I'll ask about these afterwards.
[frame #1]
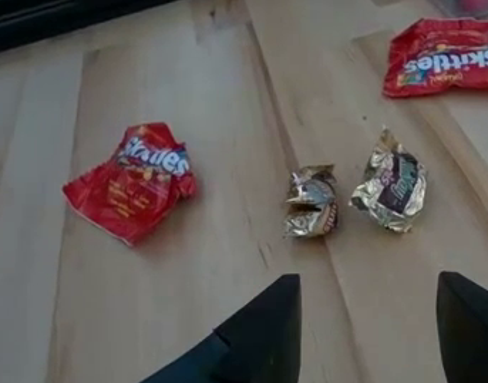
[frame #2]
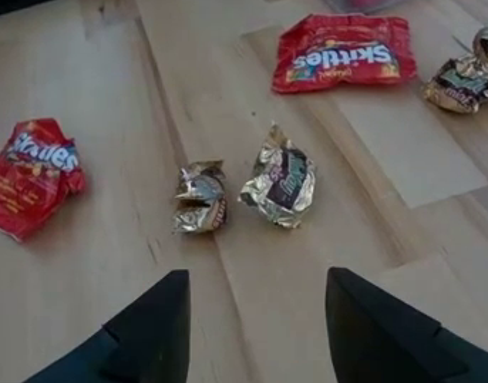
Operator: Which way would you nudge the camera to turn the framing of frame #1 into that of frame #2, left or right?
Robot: right
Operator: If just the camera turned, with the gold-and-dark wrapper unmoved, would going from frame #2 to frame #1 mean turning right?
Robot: no
